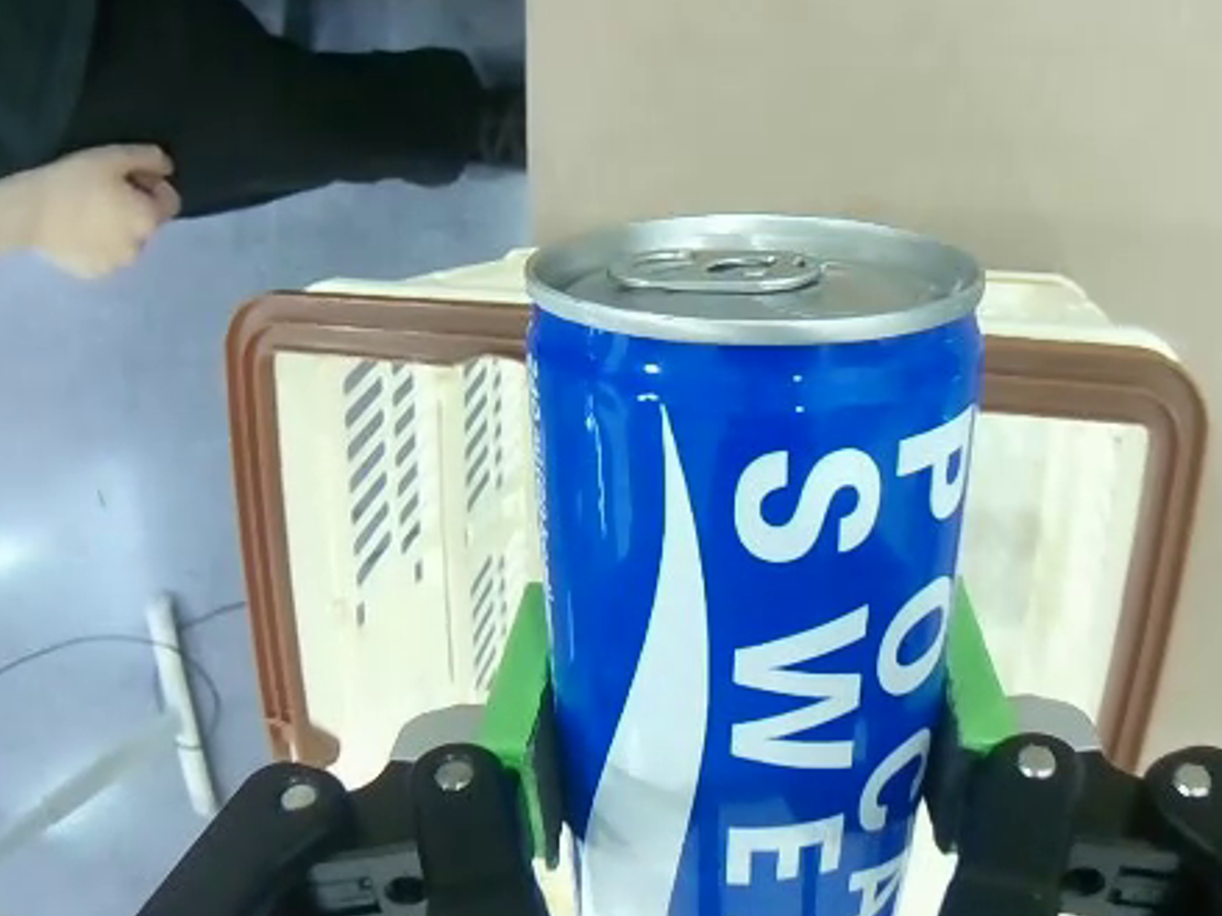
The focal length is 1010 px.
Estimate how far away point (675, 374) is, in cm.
9.3
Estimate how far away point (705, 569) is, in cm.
9.7
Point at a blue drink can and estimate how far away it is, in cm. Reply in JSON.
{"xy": [758, 382], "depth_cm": 9.2}
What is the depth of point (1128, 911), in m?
0.091
